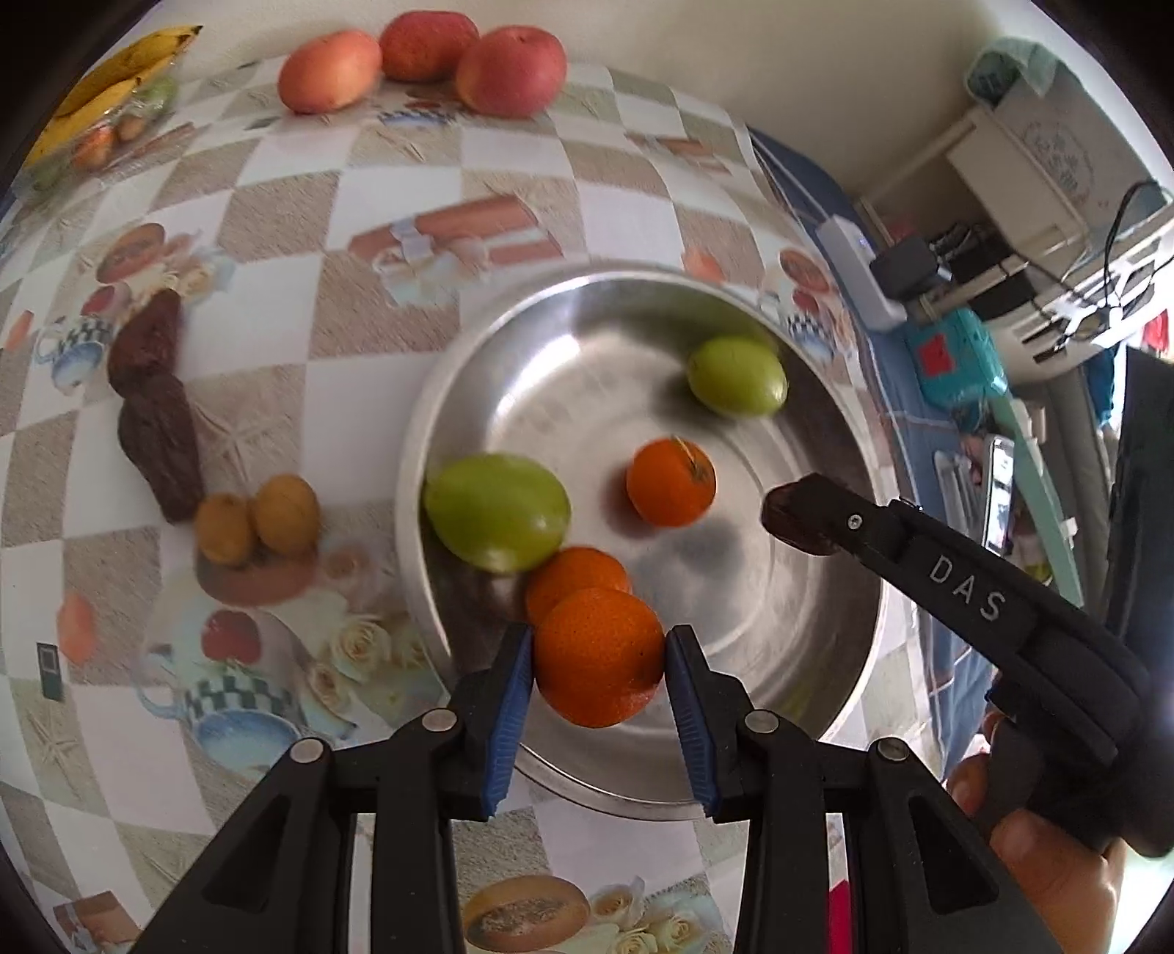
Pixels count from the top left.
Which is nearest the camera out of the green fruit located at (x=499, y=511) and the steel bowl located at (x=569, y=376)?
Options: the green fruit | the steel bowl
the green fruit
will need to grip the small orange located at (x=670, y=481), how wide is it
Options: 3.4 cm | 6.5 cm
3.4 cm
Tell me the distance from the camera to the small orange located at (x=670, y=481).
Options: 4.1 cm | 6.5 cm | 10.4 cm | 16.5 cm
16.5 cm
